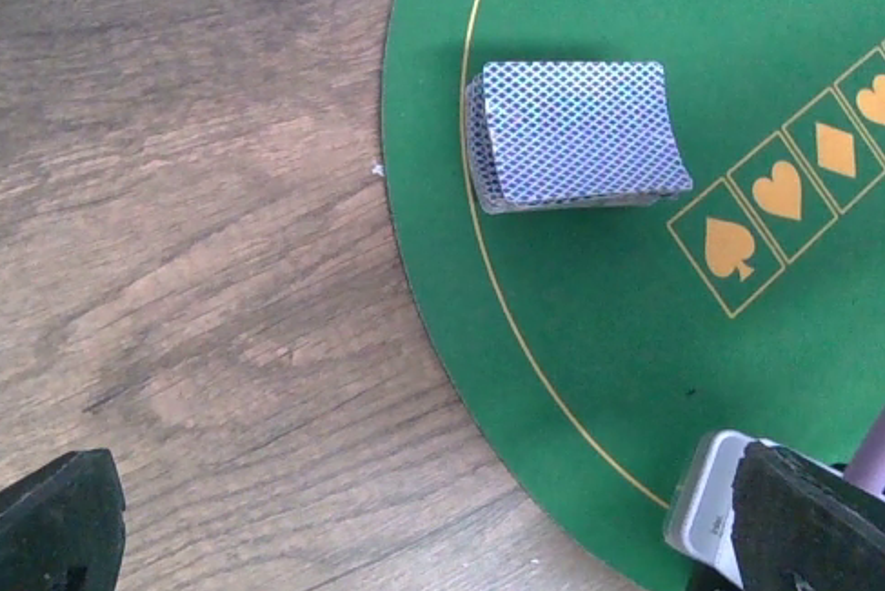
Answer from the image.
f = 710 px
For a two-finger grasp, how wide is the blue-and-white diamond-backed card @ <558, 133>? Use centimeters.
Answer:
6.3 cm
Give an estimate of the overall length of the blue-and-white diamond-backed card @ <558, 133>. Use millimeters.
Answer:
92 mm
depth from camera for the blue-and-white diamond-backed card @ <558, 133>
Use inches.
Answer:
11.8 in
